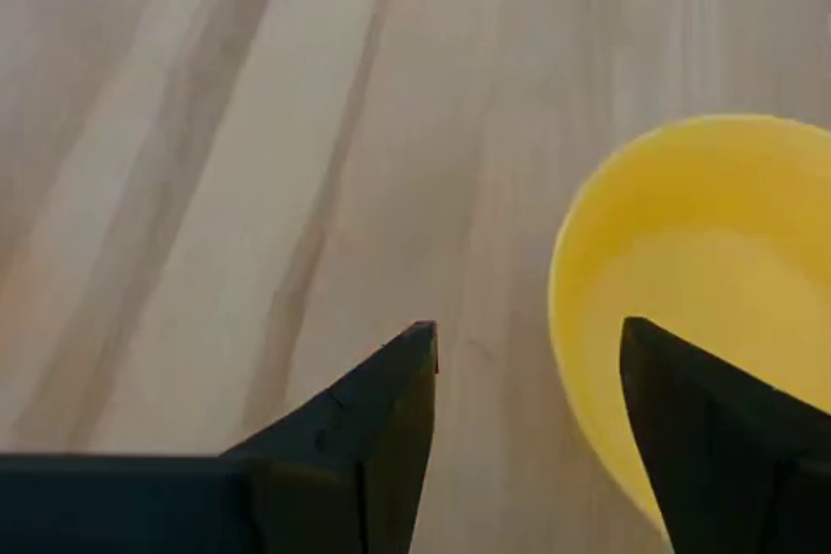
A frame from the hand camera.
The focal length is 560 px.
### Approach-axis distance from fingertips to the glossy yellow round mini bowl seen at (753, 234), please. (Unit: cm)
8.2

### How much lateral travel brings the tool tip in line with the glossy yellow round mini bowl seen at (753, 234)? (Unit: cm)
8.5 right

